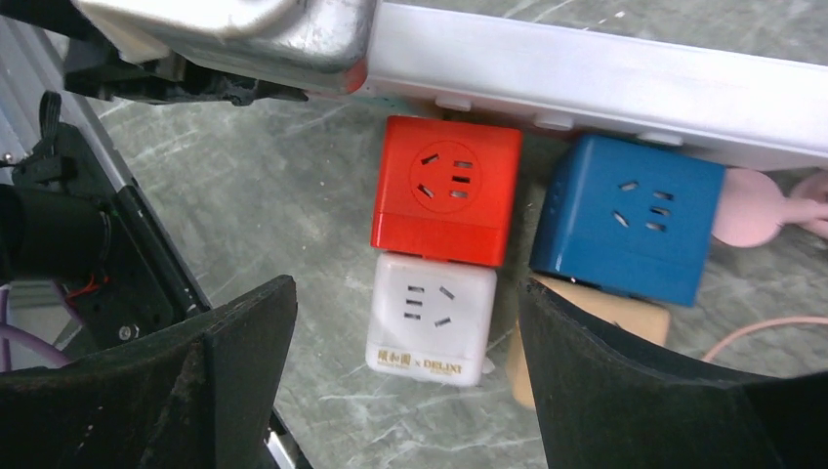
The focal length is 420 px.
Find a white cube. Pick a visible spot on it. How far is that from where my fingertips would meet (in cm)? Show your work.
Where the fingertips would meet: pixel (405, 286), depth ≈ 14.9 cm
White cube: pixel (433, 305), depth ≈ 19.7 cm
Forward = object depth − fingertip depth = 19.7 − 14.9 = 4.8 cm
Right of the fingertips ≈ 1.1 cm
Down from the fingertips ≈ 1.5 cm
Straight-line distance = √(forward² + right² + down²) = √(4.8² + 1.1² + 1.5²) = 5.1 cm
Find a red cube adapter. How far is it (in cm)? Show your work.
Position in the image: (449, 160)
Edges: (436, 259), (455, 122)
Size in the image = √((455 − 436)² + (259 − 122)²) = 138 px
Actual size ≈ 6.1 cm
Distance from the camera = focal length × actual size ÷ size in the image = 420 × 6.1 ÷ 138 = 18.6 cm
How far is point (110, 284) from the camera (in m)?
0.308
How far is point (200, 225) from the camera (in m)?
0.308
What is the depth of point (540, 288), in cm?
12.7
